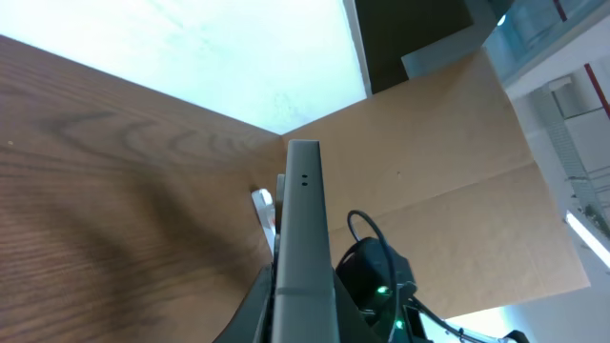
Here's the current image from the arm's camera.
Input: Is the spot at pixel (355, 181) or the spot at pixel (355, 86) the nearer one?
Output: the spot at pixel (355, 86)
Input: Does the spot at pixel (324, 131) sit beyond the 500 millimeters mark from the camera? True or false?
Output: true
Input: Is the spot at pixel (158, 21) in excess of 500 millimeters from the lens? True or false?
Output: false
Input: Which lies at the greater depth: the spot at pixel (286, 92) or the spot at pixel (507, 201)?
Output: the spot at pixel (507, 201)
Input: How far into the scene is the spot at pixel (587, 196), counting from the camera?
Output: 2900 millimeters
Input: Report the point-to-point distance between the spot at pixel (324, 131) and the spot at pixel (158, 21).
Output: 827 millimeters
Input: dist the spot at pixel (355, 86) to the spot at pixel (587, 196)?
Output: 3224 millimeters
